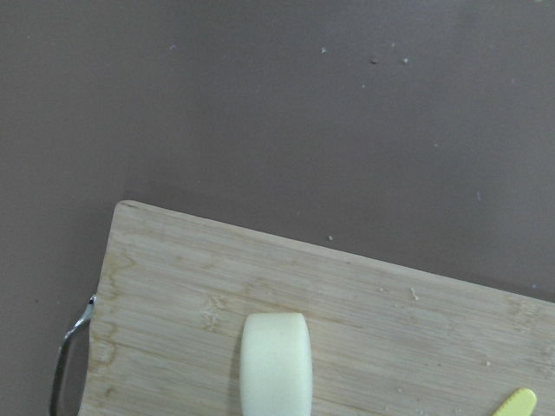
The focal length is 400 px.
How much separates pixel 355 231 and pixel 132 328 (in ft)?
0.488

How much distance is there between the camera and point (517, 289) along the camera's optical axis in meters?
0.246

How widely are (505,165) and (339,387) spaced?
0.168 m

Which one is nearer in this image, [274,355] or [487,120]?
[274,355]

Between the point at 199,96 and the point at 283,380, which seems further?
the point at 199,96

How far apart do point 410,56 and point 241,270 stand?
166 millimetres

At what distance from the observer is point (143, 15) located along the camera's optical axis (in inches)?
10.04

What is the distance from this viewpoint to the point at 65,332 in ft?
0.864

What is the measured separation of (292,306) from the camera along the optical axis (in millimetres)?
236

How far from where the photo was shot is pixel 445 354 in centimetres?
23.3

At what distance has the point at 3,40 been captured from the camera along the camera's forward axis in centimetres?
26.1

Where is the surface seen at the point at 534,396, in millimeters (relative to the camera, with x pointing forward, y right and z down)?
(230, 148, 110)

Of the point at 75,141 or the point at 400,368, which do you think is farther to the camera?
the point at 75,141

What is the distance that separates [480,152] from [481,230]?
4.7 centimetres

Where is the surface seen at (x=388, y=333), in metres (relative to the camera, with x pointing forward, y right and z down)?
(0.234, 0.064, 0.074)

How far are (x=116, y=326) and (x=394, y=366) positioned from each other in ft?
0.547

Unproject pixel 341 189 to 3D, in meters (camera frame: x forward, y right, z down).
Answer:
(0.251, 0.039, -0.011)

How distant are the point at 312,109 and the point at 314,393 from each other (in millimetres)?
172

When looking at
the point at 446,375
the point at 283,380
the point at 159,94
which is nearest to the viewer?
the point at 283,380

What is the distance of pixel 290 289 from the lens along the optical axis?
0.236 meters

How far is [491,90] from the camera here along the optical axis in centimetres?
24.4

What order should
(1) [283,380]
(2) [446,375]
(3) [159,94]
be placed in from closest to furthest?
(1) [283,380]
(2) [446,375]
(3) [159,94]

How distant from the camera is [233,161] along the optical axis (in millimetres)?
255
